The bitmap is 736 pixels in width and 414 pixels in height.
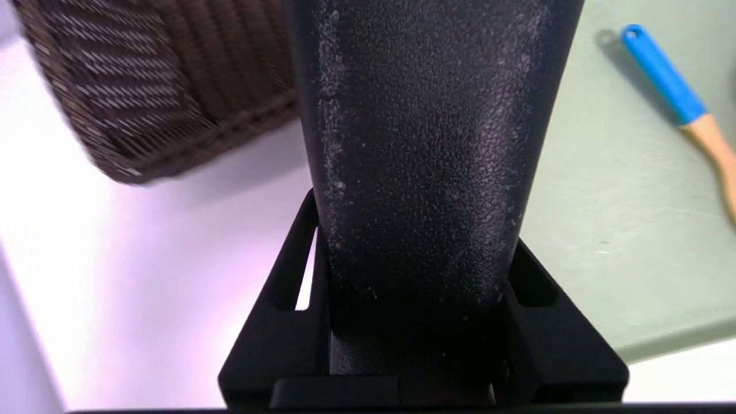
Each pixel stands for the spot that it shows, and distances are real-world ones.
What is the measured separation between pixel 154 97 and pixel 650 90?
356 mm

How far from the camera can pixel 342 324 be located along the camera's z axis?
0.100 metres

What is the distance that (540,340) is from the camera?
80 millimetres

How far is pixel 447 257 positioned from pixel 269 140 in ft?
0.850

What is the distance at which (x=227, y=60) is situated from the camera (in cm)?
29.7

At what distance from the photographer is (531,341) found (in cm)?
8.1

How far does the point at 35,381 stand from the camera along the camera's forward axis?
350mm

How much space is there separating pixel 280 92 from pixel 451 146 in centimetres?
24.4

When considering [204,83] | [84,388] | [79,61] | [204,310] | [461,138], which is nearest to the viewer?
[461,138]

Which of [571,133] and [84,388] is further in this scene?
[84,388]

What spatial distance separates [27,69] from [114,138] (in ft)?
0.765

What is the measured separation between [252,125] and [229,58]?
124 mm

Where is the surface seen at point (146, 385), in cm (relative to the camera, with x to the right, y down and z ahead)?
(-21.1, 16.8, 35.0)

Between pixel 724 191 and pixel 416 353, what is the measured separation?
0.934 feet

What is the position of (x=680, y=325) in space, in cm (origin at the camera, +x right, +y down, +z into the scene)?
(22.6, 8.4, 26.5)

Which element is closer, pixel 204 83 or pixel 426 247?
pixel 426 247

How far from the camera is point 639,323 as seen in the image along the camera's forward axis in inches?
10.61

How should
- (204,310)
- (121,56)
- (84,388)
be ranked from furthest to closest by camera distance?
1. (84,388)
2. (204,310)
3. (121,56)

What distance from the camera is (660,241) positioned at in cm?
26.4

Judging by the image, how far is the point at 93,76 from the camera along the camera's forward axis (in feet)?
0.765

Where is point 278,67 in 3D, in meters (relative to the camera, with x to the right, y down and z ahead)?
(-0.070, -0.111, 0.291)

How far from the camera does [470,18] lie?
0.209ft

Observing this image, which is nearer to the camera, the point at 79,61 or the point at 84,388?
the point at 79,61
